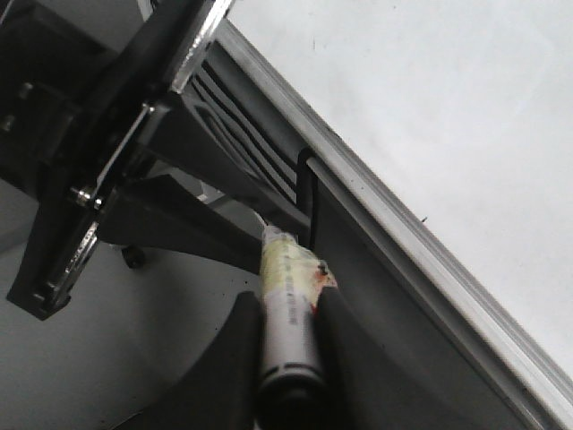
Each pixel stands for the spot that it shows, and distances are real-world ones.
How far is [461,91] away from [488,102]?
0.015 metres

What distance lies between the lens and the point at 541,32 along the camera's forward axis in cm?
20.1

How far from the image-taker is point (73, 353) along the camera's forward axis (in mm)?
1107

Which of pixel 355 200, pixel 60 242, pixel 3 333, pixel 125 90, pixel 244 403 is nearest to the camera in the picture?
pixel 244 403

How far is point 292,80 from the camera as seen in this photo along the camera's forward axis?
1.044ft

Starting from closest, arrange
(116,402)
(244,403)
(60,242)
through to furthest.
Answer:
1. (244,403)
2. (60,242)
3. (116,402)

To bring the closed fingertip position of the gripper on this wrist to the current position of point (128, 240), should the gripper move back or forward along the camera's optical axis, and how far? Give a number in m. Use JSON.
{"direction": "forward", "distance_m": 0.050}

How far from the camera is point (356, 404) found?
0.066m

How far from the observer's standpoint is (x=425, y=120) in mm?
247

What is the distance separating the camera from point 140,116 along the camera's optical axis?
0.514 ft

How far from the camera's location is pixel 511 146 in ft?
0.707

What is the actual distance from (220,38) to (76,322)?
1.027m

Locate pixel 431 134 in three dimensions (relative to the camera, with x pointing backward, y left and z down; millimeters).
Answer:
(-245, -79, -39)

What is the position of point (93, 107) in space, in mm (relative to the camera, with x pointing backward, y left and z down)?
(-151, 67, -34)

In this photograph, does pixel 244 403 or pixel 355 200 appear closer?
pixel 244 403

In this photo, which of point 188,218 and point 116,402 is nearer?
point 188,218

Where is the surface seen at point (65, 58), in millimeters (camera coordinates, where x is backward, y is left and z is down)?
(-152, 77, -50)

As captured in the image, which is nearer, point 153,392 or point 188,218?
point 188,218

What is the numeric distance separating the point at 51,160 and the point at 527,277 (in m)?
0.214

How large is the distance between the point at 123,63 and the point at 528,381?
228mm

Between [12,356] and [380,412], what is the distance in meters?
1.307

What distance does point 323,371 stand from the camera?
0.280 ft

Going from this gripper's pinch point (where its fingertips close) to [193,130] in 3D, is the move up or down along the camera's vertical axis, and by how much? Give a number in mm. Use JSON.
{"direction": "up", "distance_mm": 59}

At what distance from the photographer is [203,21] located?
165 millimetres

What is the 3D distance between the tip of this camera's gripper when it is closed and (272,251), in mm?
40

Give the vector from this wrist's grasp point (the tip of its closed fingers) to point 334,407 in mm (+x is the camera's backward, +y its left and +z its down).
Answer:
(34, -8, 6)

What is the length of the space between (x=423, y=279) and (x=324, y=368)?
0.595 ft
